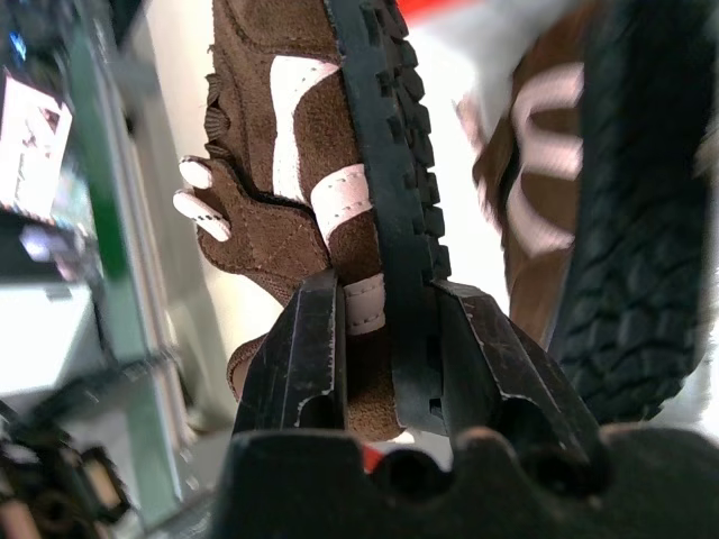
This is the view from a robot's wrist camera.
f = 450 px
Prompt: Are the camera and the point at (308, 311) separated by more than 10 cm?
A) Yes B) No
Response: B

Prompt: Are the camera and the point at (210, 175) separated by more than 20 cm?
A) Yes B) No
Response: B

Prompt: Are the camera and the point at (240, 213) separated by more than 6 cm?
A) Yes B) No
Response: A

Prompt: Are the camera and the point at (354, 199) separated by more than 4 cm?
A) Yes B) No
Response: A

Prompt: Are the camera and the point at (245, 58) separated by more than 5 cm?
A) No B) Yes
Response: B

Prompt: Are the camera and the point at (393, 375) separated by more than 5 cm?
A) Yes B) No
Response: A

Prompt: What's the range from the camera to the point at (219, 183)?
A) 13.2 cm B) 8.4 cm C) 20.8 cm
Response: A

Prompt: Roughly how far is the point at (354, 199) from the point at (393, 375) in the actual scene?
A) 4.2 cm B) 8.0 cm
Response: A

